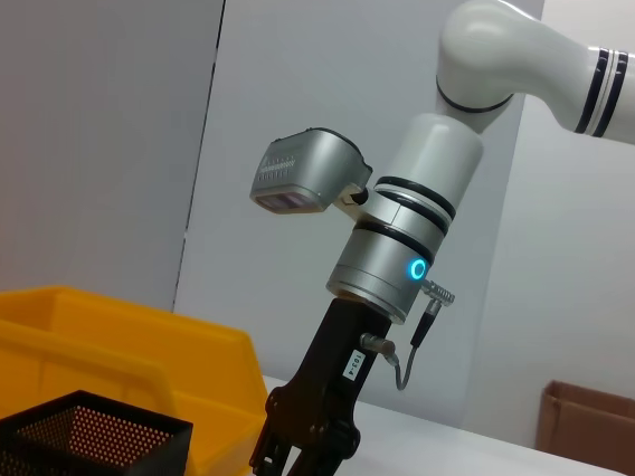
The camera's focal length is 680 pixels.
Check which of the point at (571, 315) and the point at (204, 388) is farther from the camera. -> the point at (571, 315)
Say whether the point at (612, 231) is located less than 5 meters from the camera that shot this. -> yes
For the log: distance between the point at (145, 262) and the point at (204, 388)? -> approximately 0.32 meters
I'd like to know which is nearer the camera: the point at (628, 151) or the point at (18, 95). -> the point at (18, 95)
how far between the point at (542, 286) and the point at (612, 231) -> approximately 0.31 meters
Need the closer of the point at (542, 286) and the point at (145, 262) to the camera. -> the point at (145, 262)
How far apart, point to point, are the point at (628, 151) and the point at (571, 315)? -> approximately 0.63 meters
